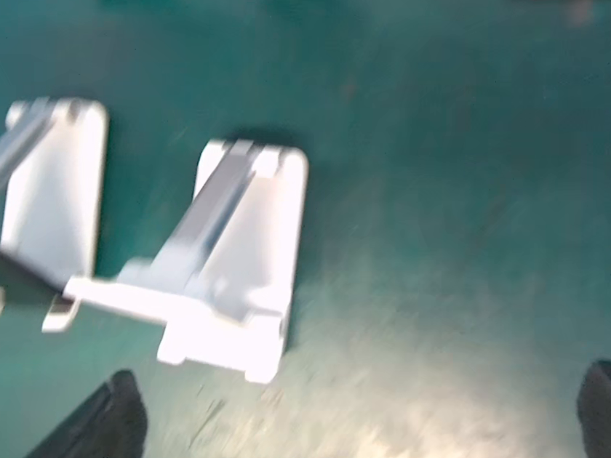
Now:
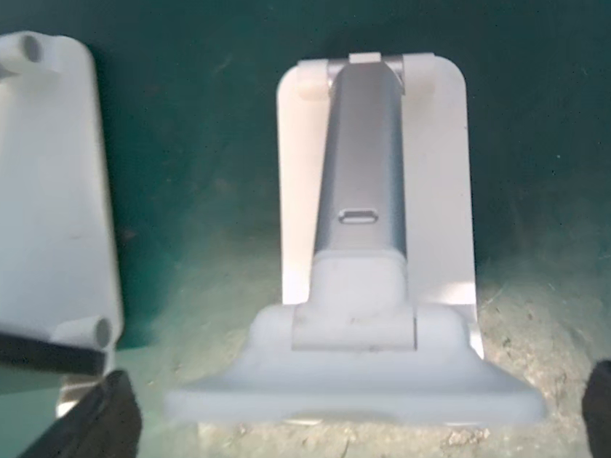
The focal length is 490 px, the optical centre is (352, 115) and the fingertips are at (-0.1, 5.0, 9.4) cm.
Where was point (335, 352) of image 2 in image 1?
[146, 287]
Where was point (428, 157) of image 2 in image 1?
[277, 210]
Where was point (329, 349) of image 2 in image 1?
[151, 285]
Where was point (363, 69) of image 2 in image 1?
[237, 152]
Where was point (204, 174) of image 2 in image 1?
[155, 200]
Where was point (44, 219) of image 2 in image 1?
[61, 212]
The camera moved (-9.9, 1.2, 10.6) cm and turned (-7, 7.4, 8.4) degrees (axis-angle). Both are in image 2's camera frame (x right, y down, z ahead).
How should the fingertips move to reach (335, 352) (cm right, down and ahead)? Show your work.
Same point in image 1: (146, 287)
Lens distortion: small
Without the rotation = (146, 287) rotated by (7, -7.4, -8.4) degrees = (101, 264)
Shift in x = 101 - 335 = -234 px
Pixels from centre = 101 - 352 = -251 px
Depth = (focal length * move right - pixels from centre * move ahead) / shift = (490 * (-9.9) - (-251) * 10.6) / (-234) = (-4851 - (-2660.6)) / (-234) = -2190.4 / (-234) = 9.4 cm
Right of the camera: about -0.3 cm
Down from the camera: about 4.3 cm
Offset = (right, down, depth) - fingertips = (-0.3, 4.3, 9.4) - (-0.1, 5.0, 9.4) = (-0.2, -0.7, 0.0) cm
If I closed now, would that point be between the fingertips? yes
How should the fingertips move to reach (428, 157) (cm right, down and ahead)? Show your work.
Same point in image 1: (277, 210)
Lens distortion: small
Without the rotation = (277, 210) rotated by (7, -7.4, -8.4) degrees = (223, 165)
Shift in x = 223 - 428 = -205 px
Pixels from centre = 223 - 352 = -129 px
Depth = (focal length * move right - pixels from centre * move ahead) / shift = (490 * (-9.9) - (-129) * 10.6) / (-205) = (-4851 - (-1367.4)) / (-205) = -3483.6 / (-205) = 17.0 cm
Right of the camera = (x - centre x) * depth / focal length = (428 - 352) * 17.0 / 490 = 2.6 cm
Down from the camera = (y - centre y) * depth / focal length = (157 - 115) * 17.0 / 490 = 1.5 cm
Offset = (right, down, depth) - fingertips = (2.6, 1.5, 17.0) - (-0.1, 5.0, 9.4) = (2.7, -3.5, 7.6) cm
If I closed now, would that point be between the fingertips? no
